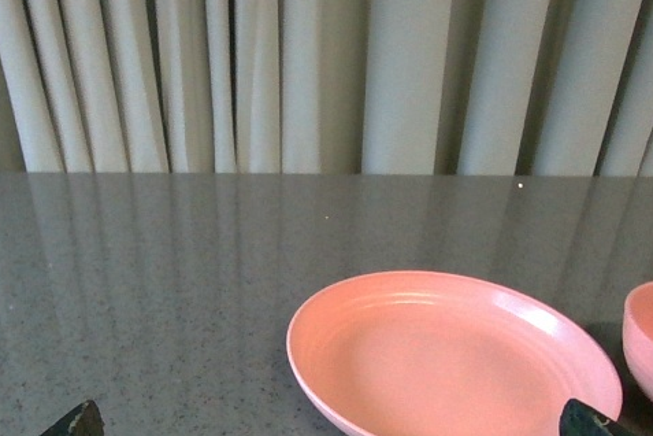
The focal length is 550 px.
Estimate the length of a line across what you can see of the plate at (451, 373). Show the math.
True span ≈ 18.6 cm
Opposite edges: (288, 333), (618, 415)
Apparent span = √((618 - 288)² + (415 - 333)²) = 340 px
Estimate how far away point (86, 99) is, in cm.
66.9
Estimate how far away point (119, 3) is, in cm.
60.9
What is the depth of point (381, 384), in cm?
34.2
